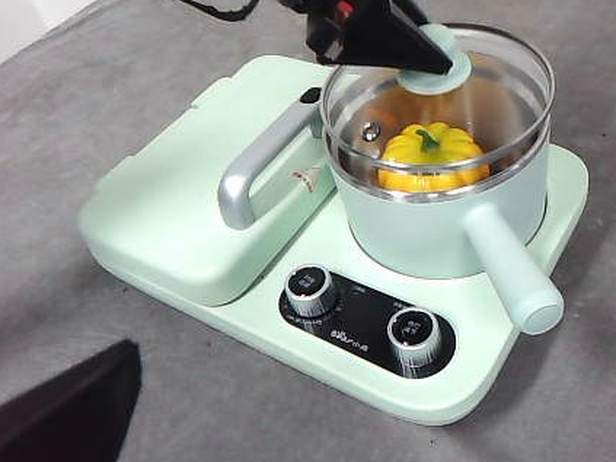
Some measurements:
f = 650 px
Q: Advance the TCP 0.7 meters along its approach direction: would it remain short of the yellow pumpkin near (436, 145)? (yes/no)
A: no
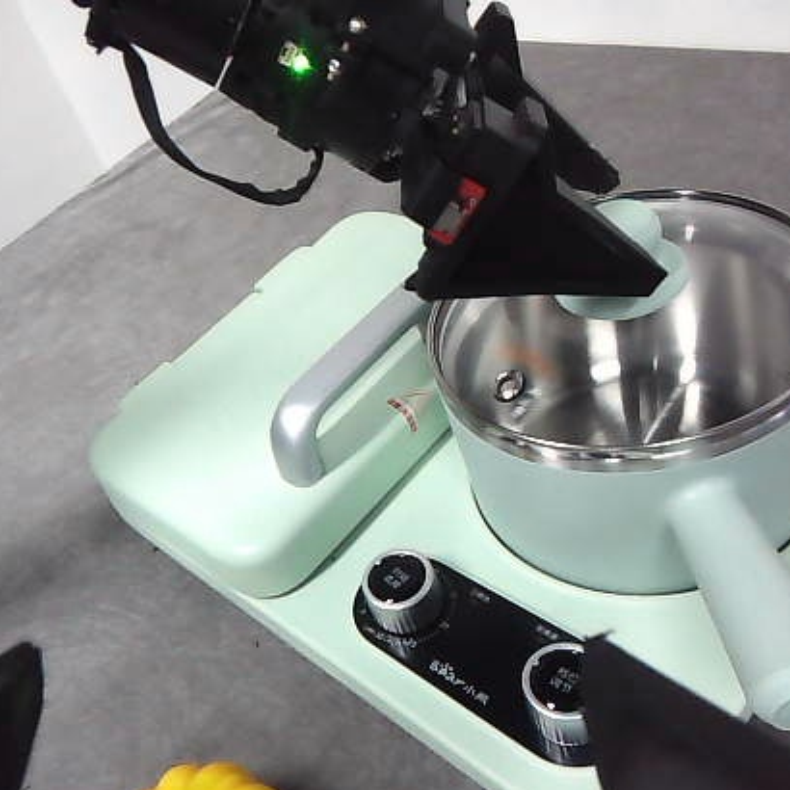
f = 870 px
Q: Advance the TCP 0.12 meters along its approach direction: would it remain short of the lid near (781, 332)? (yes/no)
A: yes
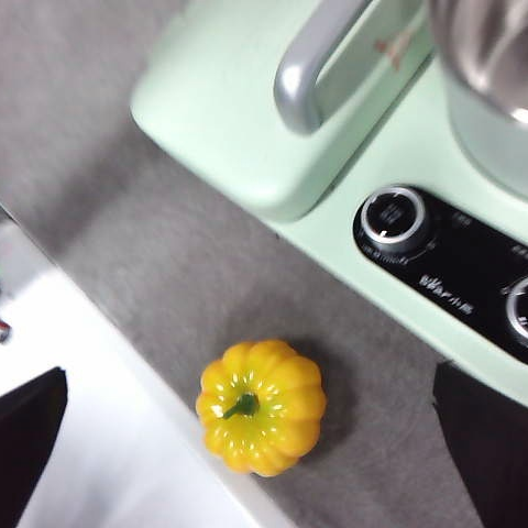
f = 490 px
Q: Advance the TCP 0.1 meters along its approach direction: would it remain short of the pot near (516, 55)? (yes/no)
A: yes
